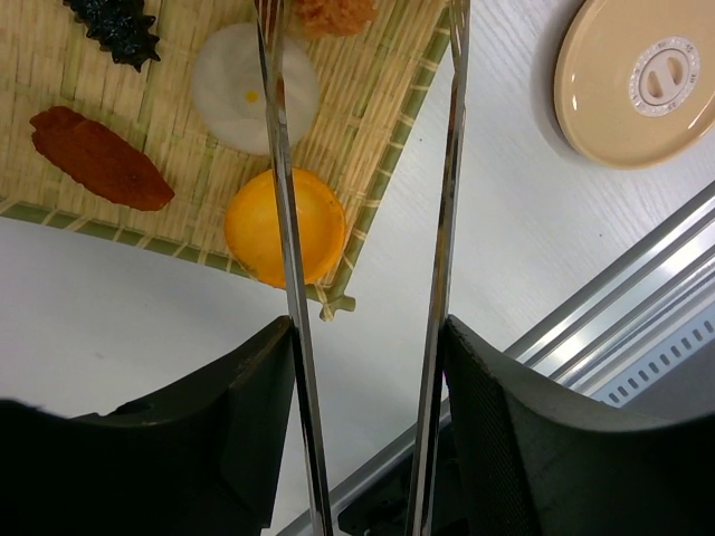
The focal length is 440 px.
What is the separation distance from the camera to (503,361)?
0.330 feet

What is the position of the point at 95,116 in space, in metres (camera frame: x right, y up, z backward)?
(-0.133, 0.076, -0.214)

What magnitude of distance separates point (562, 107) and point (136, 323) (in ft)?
0.95

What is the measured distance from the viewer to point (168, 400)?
0.255 ft

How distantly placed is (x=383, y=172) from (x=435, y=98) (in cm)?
5.0

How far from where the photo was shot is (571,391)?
0.08 meters

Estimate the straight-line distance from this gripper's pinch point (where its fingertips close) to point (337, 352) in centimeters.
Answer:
17.0

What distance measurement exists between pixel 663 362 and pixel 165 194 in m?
0.41

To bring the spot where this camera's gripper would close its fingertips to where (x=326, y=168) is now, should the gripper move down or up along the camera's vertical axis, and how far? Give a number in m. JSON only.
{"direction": "up", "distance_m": 0.076}

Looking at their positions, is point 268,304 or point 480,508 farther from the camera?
point 268,304

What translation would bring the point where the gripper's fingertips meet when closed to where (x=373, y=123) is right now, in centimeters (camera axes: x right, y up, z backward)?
(0.5, 9.9, -8.9)

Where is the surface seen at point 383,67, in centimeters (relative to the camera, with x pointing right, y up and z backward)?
(1.1, 10.5, -22.6)

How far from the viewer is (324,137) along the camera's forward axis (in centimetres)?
23.9

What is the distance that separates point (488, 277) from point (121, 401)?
0.27 metres

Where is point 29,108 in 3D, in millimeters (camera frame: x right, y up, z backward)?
(-160, 76, -206)

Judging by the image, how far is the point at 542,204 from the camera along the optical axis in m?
0.29

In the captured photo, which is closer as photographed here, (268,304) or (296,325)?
(296,325)

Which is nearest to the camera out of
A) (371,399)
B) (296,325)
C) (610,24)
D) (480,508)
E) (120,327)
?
(480,508)

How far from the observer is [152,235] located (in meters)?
0.24

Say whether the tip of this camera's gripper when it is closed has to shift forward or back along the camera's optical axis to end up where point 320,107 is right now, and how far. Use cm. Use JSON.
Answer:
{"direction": "forward", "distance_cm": 8.2}

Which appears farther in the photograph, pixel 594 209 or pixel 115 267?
pixel 594 209

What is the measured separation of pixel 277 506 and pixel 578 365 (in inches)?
11.21

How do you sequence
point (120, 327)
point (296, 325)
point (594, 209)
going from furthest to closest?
point (594, 209)
point (120, 327)
point (296, 325)

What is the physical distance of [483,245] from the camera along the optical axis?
0.29m

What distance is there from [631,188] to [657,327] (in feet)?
0.44

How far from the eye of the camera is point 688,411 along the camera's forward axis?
41.7 cm

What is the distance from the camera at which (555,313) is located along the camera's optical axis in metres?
0.33
